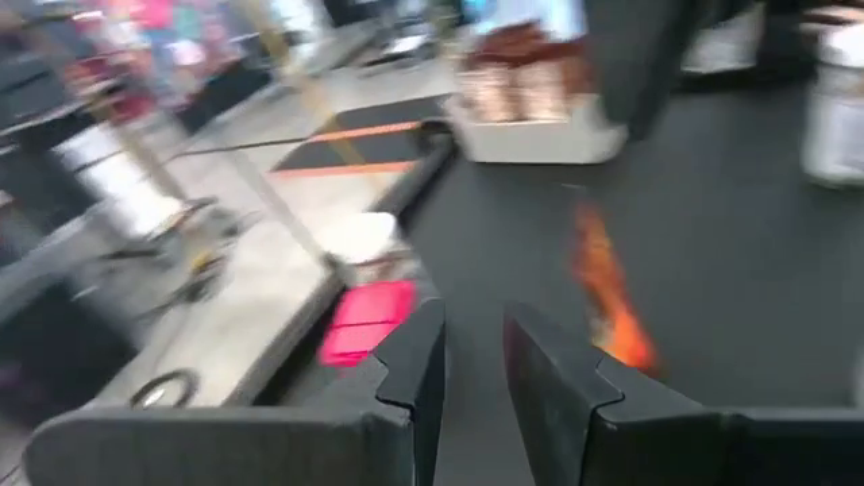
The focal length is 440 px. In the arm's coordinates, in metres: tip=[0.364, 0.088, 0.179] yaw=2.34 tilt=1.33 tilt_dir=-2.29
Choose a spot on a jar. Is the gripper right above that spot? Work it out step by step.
Jar: pixel (832, 161)
Spot straight below the gripper: below the image
Error right in the image ≈ 0.256 m
Error up in the image ≈ 0.227 m
Image right, in the arm's axes = (cos(yaw), sin(yaw)) = (cos(2.34), sin(2.34)) = (-0.696, 0.718)
Image up, in the arm's axes = (-sin(yaw), cos(yaw)) = (-0.718, -0.696)
Move = error right · image right + error up · image up = 0.256 · (-0.696, 0.718) + 0.227 · (-0.718, -0.696) = (-0.341, 0.026) m
Goal = tip + move = (0.364, 0.088) + (-0.341, 0.026) = (0.023, 0.114) m
Length of the move = √((-0.341)² + 0.026²) = 0.342 m
Lined up (within 0.02 m)? 0.342 ≥ 0.02, so no
